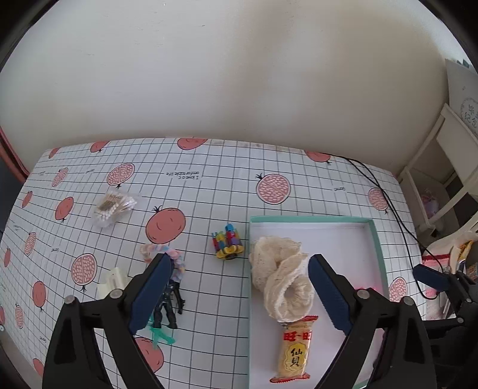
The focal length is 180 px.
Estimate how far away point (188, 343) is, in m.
0.190
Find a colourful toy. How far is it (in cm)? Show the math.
Position in the image: (228, 245)
Edge pixels: (221, 231), (233, 258)
Span in the image = sqrt((233 - 221)^2 + (258 - 231)^2) = 30 px
Actual span ≈ 4.1 cm
Depth = focal length * actual span / span in the image = 180 * 4.1 / 30 = 24.6 cm
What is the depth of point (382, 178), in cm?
36.8
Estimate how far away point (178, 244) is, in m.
0.266
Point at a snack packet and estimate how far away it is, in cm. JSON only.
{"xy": [298, 332], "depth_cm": 18.1}
